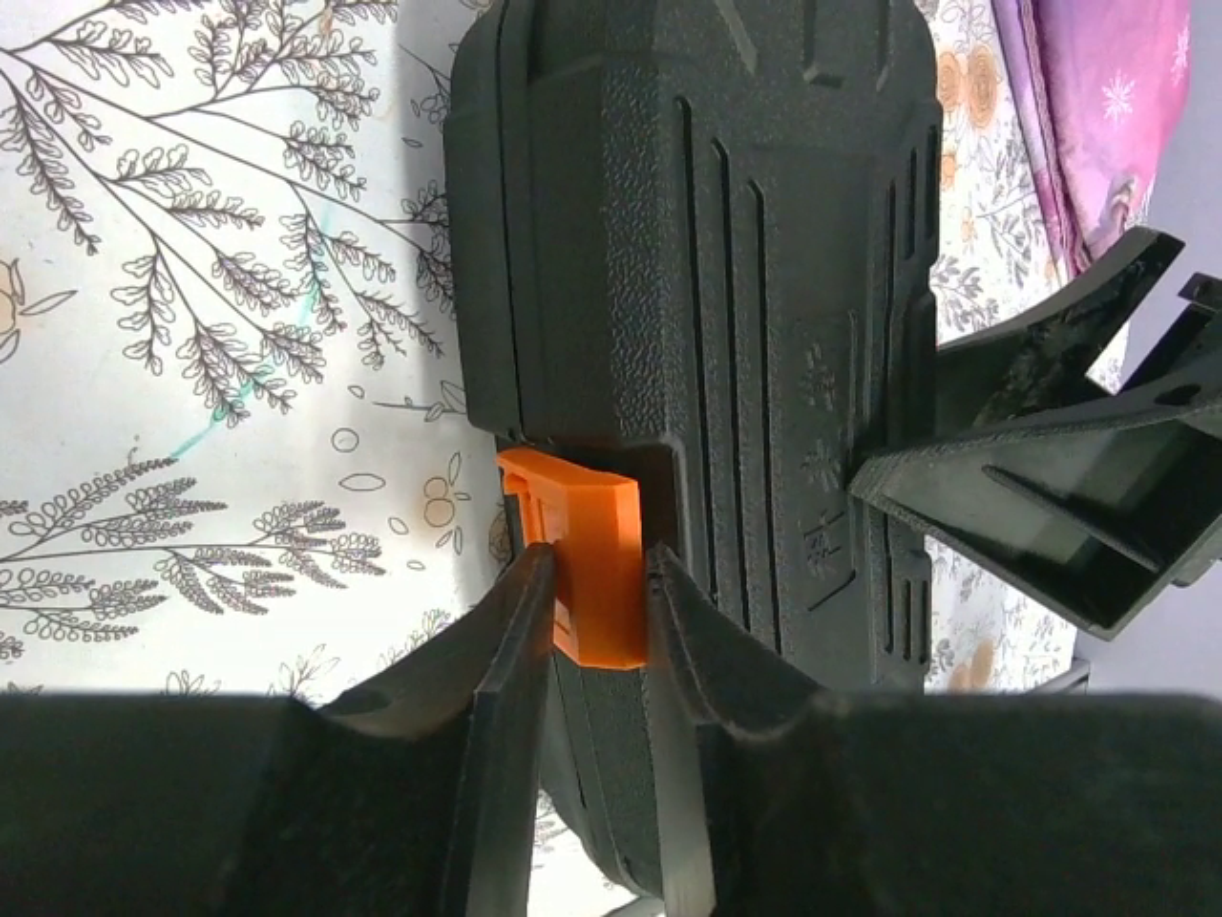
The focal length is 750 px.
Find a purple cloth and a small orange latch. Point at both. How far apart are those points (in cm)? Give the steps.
Purple cloth: at (1096, 67), depth ~ 44.0 cm
Small orange latch: at (583, 511), depth ~ 13.5 cm
Gap across the image ~ 38.5 cm
Depth gap = 44.0 - 13.5 = 30.5 cm
Total distance = sqrt(gap across the image**2 + depth gap**2) = sqrt(38.5**2 + 30.5**2) = 49.1 cm
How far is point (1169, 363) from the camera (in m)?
0.240
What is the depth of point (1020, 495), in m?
0.202
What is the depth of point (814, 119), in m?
0.170
